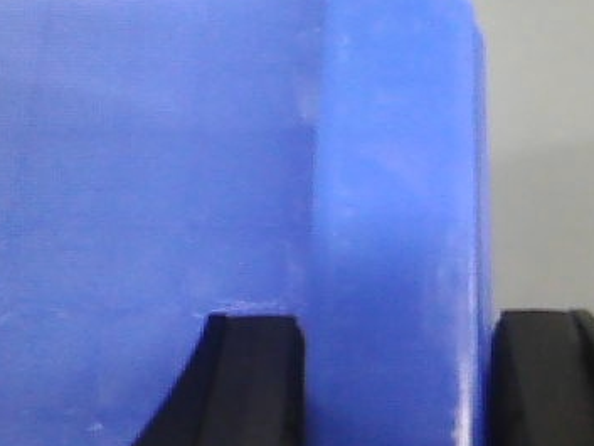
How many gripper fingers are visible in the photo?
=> Two gripper fingers.
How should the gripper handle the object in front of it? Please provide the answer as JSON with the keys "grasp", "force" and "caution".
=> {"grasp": "close the fingers on either side of the raised strip", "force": "gentle to moderate", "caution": "avoid scraping the worn edge"}
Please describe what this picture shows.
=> The picture is a blurry close-up of a blue object with a worn edge, with dark gripper fingers at the bottom and a plain pale surface on the right.
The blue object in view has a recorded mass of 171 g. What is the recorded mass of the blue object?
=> 171 g
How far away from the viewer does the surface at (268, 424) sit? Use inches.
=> 3.6 in
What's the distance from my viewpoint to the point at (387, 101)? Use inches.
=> 4.5 in
